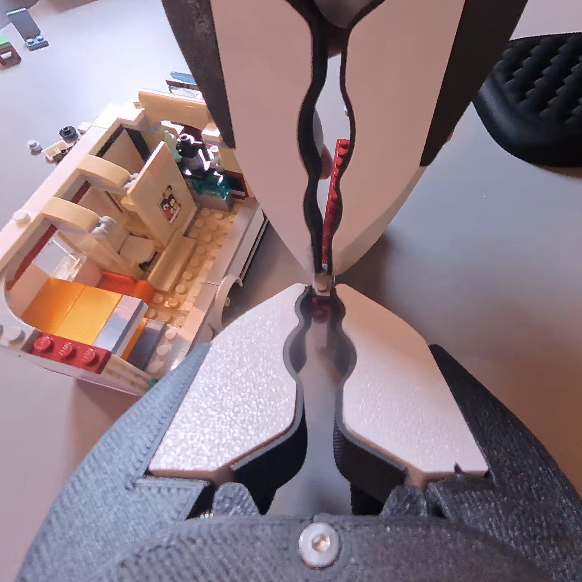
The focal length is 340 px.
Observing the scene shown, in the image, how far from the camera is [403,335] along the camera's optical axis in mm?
96

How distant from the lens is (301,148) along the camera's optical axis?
0.362 ft

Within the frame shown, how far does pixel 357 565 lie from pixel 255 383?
0.045m

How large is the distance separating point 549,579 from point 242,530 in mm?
46

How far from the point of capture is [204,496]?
0.060 m

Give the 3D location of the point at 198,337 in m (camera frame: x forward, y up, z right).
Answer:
(0.158, -0.022, -0.041)

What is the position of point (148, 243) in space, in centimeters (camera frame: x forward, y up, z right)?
(18.2, 2.3, -7.1)

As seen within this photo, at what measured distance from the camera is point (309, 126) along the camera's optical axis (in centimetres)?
11.6

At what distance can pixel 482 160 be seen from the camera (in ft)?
0.749

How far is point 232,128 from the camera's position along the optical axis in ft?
0.365

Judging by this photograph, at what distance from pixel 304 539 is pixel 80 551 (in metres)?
0.035

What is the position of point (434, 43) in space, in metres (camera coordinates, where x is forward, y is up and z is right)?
(0.086, 0.061, 0.036)

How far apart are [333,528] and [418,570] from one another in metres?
0.013

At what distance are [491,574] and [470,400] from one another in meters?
0.037

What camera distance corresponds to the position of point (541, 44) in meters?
0.254

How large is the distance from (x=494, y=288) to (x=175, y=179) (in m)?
0.177

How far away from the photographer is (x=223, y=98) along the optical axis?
0.107 meters

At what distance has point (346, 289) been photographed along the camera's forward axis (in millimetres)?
120
